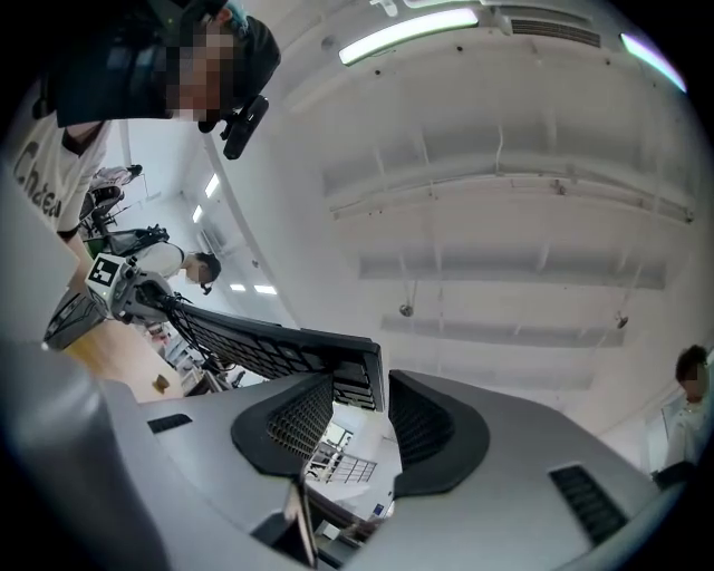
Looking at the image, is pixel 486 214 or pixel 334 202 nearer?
pixel 486 214

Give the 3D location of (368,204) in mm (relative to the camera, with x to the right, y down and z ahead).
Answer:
(126, -1126, 2154)

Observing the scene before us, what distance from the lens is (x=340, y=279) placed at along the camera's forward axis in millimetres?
2840

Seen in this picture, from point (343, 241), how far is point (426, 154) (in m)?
1.75

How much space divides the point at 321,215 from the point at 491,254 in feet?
7.92

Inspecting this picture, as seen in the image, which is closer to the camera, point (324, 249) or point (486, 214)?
point (486, 214)

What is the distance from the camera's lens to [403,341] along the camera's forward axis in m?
3.70

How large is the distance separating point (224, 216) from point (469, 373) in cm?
747.7

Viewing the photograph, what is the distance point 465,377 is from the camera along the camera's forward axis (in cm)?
341.0

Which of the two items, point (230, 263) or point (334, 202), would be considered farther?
point (230, 263)

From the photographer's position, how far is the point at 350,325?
10.584 feet

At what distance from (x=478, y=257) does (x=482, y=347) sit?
6.530 ft

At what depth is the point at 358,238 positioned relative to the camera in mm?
2581

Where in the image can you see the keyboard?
(269, 349)

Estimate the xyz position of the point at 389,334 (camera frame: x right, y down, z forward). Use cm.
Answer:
(69.7, 108.1, 374.0)

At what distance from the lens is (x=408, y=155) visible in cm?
158.5

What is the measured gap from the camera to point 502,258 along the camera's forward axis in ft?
5.79

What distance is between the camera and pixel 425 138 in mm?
1410
